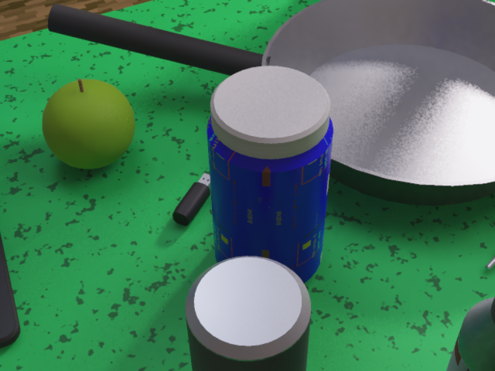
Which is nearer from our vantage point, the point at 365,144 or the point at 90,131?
the point at 90,131

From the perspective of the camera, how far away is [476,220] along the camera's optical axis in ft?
1.718

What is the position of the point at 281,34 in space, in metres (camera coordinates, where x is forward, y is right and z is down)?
(0.607, 0.027, -0.121)

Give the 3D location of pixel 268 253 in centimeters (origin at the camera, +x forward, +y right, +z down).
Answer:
(44.7, 1.3, 4.0)

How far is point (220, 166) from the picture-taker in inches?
16.26

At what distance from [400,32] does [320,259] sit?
263 millimetres

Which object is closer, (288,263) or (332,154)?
(288,263)

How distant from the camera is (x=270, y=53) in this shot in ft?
1.935

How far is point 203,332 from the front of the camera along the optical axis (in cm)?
30.7

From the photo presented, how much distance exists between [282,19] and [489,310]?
40.4 cm

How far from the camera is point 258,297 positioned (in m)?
0.317

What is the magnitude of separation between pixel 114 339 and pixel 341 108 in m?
0.262

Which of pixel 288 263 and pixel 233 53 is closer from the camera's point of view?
pixel 288 263

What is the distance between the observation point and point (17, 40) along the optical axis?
2.231ft

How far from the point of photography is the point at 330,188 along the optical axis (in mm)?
547

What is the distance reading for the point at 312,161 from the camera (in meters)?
0.404

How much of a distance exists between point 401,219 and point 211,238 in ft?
0.434
